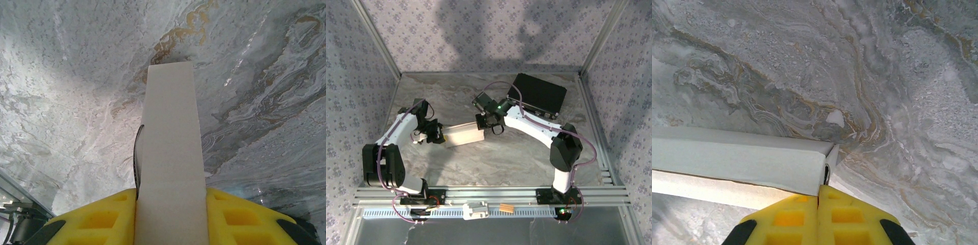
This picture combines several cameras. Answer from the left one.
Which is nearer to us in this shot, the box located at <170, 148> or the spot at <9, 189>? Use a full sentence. Between the box located at <170, 148> and the spot at <9, 189>, the one that comes first in depth is the box located at <170, 148>.
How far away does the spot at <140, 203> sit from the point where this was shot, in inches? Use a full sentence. From where the picture was taken, the spot at <140, 203> is about 3.1 inches away.
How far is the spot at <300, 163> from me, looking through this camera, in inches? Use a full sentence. From the viewpoint of this photo, the spot at <300, 163> is 9.6 inches away.
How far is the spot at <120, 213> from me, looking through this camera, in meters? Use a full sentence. The spot at <120, 213> has a depth from the camera of 0.068 meters.
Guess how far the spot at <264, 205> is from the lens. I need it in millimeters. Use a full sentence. The spot at <264, 205> lies at roughly 397 millimeters from the camera.
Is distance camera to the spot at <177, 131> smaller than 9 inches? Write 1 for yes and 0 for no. 1
